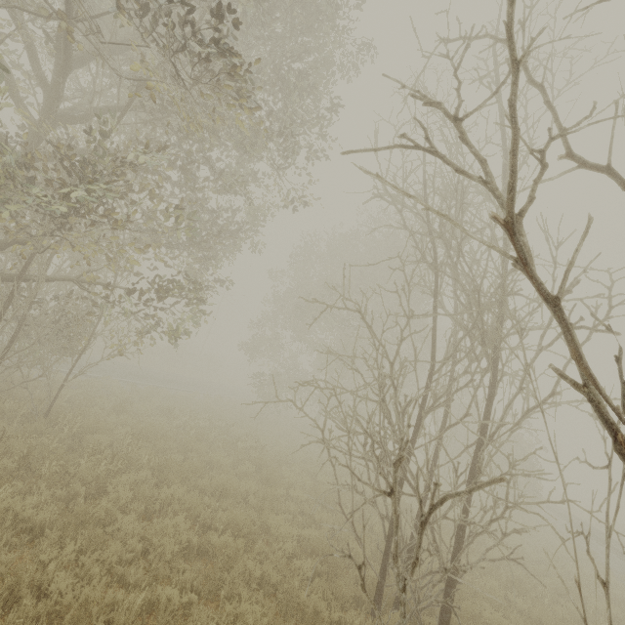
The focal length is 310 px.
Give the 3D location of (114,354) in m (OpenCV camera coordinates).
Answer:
(-6.19, 1.33, 9.79)

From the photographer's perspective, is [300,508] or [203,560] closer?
[203,560]

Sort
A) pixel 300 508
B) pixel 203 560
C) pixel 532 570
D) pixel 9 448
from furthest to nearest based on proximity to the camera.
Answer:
1. pixel 532 570
2. pixel 300 508
3. pixel 9 448
4. pixel 203 560

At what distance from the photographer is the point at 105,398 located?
39.5 ft

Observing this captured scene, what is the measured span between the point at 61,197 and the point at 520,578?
49.0 feet

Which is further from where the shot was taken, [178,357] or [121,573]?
[178,357]

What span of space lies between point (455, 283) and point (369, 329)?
10.2 ft

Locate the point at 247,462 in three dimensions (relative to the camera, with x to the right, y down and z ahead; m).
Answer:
(-2.29, 5.28, 11.00)

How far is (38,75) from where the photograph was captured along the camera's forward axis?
7250mm

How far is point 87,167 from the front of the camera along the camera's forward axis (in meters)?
5.42

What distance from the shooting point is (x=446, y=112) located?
2.65m

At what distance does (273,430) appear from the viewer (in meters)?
18.5

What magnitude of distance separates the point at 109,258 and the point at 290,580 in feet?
21.9

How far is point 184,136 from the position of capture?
8391mm

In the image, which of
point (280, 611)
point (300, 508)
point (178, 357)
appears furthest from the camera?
point (178, 357)

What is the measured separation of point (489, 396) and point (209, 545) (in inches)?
232

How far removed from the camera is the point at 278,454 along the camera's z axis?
13.0m

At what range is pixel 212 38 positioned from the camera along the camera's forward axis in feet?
13.1

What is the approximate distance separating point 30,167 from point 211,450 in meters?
9.80

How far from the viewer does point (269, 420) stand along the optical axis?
21250mm

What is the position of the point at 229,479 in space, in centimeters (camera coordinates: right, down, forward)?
(-215, 437, 816)

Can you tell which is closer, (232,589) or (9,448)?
(232,589)

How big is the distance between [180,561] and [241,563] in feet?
3.55
